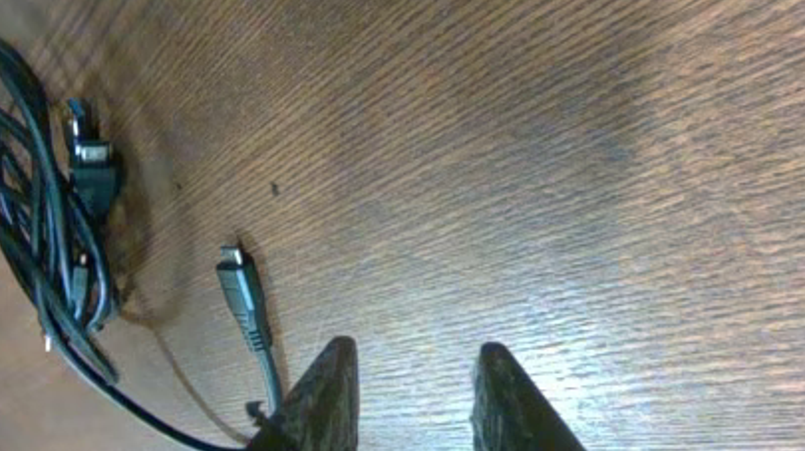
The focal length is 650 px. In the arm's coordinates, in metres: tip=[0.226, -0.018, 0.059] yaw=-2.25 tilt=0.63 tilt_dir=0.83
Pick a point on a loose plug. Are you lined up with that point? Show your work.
Loose plug: pixel (239, 285)
Spot straight below the gripper: (606, 191)
Error right in the picture ~ -0.135 m
Error up in the picture ~ -0.081 m
Picture right, in the arm's axes = (cos(yaw), sin(yaw)) = (cos(-2.25), sin(-2.25)) = (-0.628, -0.778)
Picture up, in the arm's axes = (-sin(yaw), cos(yaw)) = (0.778, -0.628)
Move = error right * picture right + error up * picture up = -0.135 * (-0.628, -0.778) + (-0.081) * (0.778, -0.628) = (0.022, 0.156) m
Target = tip + move = (0.226, -0.018) + (0.022, 0.156) = (0.248, 0.138) m
Distance to move = sqrt(0.022**2 + 0.156**2) = 0.158 m
Lined up (within 0.02 m)? 0.158 >= 0.02, so no
